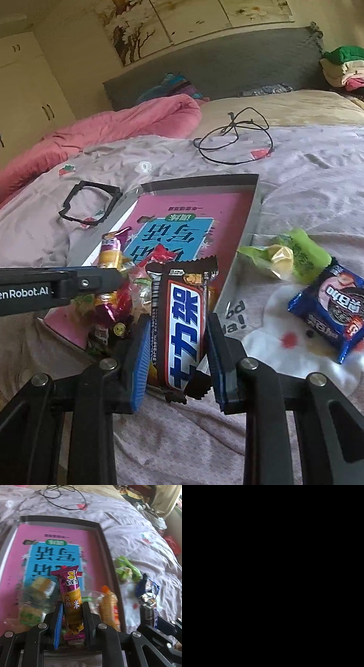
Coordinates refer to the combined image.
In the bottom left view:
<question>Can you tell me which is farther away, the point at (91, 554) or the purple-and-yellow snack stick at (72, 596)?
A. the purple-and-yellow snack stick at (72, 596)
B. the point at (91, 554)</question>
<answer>B</answer>
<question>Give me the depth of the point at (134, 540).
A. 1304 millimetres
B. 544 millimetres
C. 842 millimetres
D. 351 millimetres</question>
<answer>D</answer>
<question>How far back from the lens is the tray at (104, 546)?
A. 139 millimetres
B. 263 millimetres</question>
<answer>B</answer>
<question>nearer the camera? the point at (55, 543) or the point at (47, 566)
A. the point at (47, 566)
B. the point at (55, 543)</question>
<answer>A</answer>
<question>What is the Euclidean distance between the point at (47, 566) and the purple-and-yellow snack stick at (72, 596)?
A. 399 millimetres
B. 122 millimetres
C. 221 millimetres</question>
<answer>B</answer>
